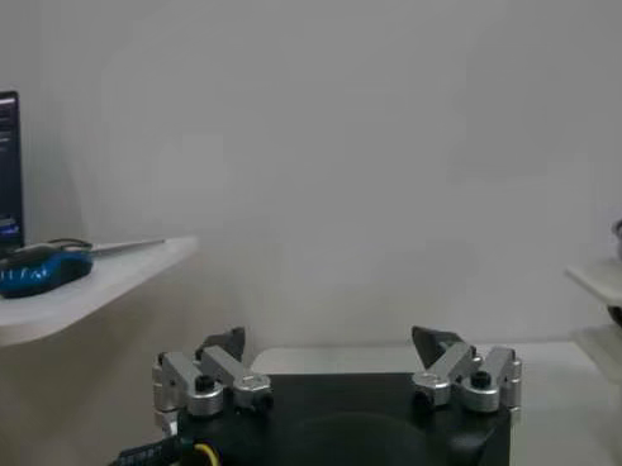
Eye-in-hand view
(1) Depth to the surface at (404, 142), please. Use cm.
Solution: ~62.3 centimetres
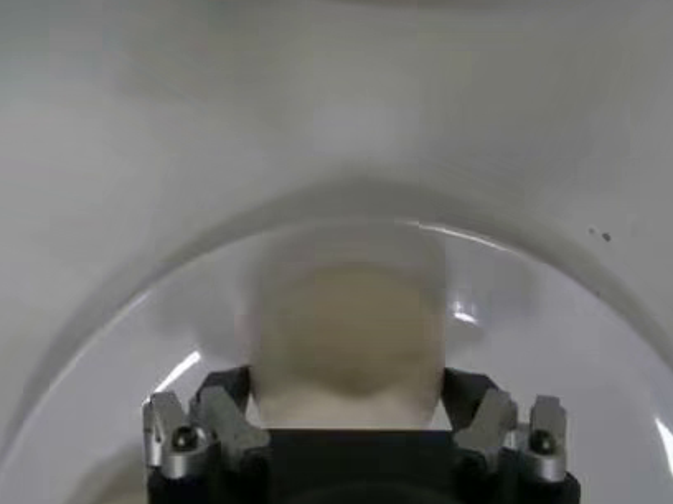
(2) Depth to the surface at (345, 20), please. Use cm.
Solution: ~27.1 centimetres
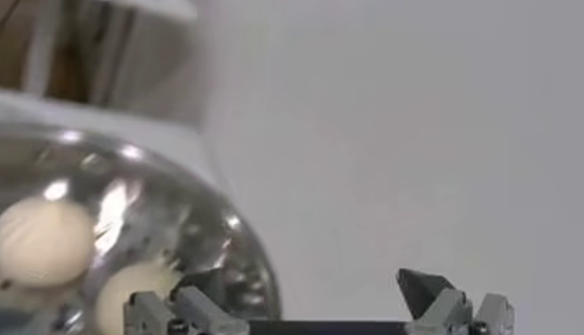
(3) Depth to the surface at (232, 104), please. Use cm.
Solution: ~85.6 centimetres
